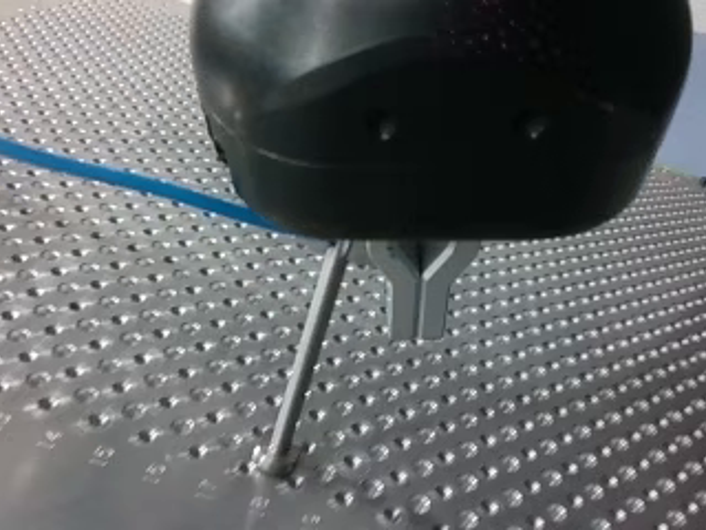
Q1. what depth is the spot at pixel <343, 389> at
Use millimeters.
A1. Roughly 314 mm.

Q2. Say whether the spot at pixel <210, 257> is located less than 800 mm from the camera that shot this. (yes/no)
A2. yes

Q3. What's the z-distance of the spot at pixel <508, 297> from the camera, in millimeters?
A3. Looks like 432 mm.

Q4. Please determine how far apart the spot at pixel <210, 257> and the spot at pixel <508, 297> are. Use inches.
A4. About 7.5 in.

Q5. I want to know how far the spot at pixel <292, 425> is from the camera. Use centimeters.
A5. Somewhere near 25.6 cm.

